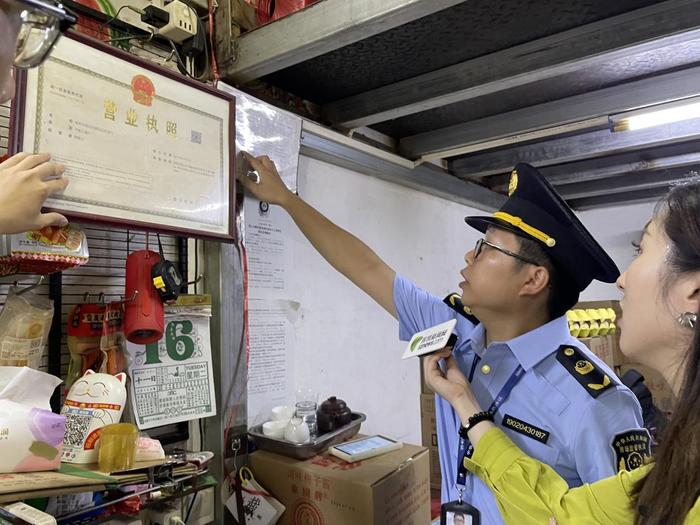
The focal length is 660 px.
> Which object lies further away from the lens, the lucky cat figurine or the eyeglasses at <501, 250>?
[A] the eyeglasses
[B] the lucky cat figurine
[A]
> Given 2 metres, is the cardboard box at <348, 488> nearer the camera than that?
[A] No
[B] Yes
[B]
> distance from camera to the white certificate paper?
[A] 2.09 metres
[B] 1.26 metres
[B]
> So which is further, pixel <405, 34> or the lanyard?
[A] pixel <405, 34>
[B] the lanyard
[A]
